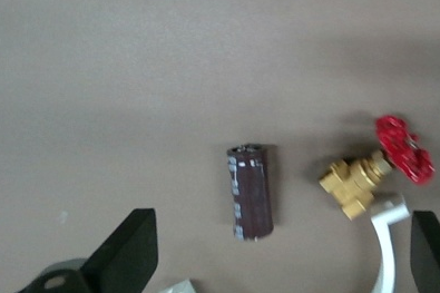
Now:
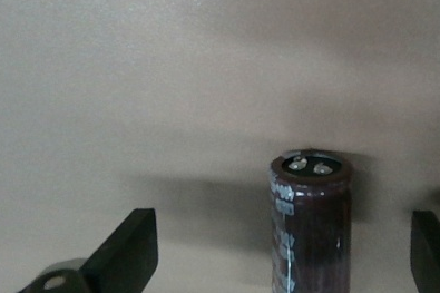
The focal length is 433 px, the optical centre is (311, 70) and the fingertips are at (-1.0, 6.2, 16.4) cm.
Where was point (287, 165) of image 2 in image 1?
[235, 149]
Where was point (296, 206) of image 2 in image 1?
[238, 167]
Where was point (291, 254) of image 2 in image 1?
[237, 191]
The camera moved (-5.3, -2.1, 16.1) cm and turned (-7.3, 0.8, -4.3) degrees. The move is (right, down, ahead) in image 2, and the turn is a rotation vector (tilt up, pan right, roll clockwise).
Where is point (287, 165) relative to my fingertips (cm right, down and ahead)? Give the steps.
Same point in image 1: (235, 149)
Lens distortion: small
Without the rotation = (235, 149) rotated by (7.3, -0.8, 4.3) degrees = (226, 87)
Parallax in y = 87 - 165 = -78 px
Pixels from centre = 87 - 70 = 17 px
Depth = (focal length · move down - pixels from centre · move ahead) / parallax = (433 · (-2.1) - 17 · 16.1) / (-78) = (-909.3 - 273.7) / (-78) = -1183 / (-78) = 15.2 cm
Right of the camera = (x - centre x) · depth / focal length = (287 - 311) · 15.2 / 433 = -0.8 cm
Down from the camera = (y - centre y) · depth / focal length = (165 - 70) · 15.2 / 433 = 3.3 cm
From the fingertips = (right, down, depth) - fingertips = (-0.8, 3.3, 15.2) - (-1.0, 6.2, 16.4) = (0.2, -2.9, -1.2) cm
Would closing now pinch that exact spot? no
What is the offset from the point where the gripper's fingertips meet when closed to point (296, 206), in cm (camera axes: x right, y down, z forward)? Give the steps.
Same point in image 1: (238, 167)
Lens distortion: small
Without the rotation = (238, 167) rotated by (7.3, -0.8, 4.3) degrees = (228, 105)
Parallax in y = 105 - 206 = -101 px
Pixels from centre = 105 - 70 = 35 px
Depth = (focal length · move down - pixels from centre · move ahead) / parallax = (433 · (-2.1) - 35 · 16.1) / (-101) = (-909.3 - 563.5) / (-101) = -1472.8 / (-101) = 14.6 cm
Right of the camera = (x - centre x) · depth / focal length = (296 - 311) · 14.6 / 433 = -0.5 cm
Down from the camera = (y - centre y) · depth / focal length = (206 - 70) · 14.6 / 433 = 4.6 cm
From the fingertips = (right, down, depth) - fingertips = (-0.5, 4.6, 14.6) - (-1.0, 6.2, 16.4) = (0.5, -1.6, -1.8) cm
Would closing now pinch that exact spot? maybe
